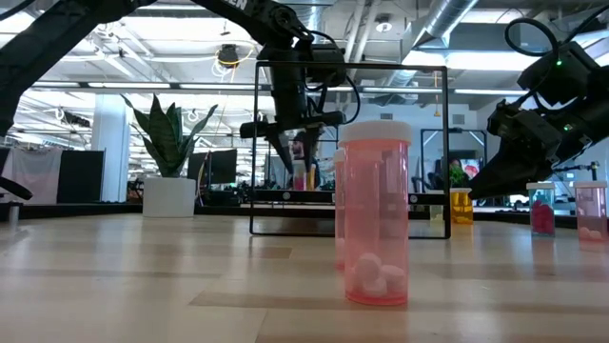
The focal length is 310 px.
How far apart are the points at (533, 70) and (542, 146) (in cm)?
15.0
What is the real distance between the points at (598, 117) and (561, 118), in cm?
3.5
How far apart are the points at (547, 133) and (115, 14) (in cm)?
60.3
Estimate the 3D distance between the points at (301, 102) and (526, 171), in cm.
33.6
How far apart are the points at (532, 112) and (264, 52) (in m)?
0.383
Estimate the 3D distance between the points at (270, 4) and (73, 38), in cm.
29.2
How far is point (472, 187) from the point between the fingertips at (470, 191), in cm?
2.9
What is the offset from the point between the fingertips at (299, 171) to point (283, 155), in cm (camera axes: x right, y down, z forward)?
-2.8, -2.7, -1.6
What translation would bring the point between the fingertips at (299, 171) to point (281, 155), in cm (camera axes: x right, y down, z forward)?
-3.2, -2.7, -1.5
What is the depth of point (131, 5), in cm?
48.1
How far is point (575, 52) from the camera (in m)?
0.417
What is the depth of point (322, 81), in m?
0.563
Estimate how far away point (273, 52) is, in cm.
51.3
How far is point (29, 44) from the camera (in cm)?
39.8
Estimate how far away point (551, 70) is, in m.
0.412
